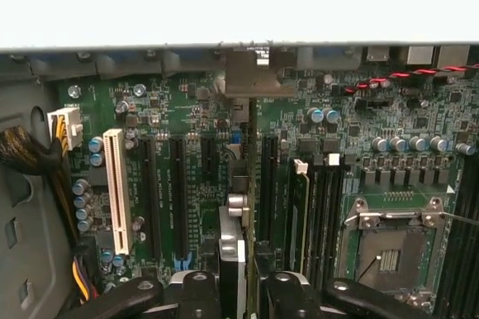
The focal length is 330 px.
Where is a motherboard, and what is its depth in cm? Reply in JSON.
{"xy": [336, 173], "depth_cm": 21.8}
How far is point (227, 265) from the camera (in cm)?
13.0
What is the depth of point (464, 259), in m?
0.246
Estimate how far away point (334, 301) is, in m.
0.096
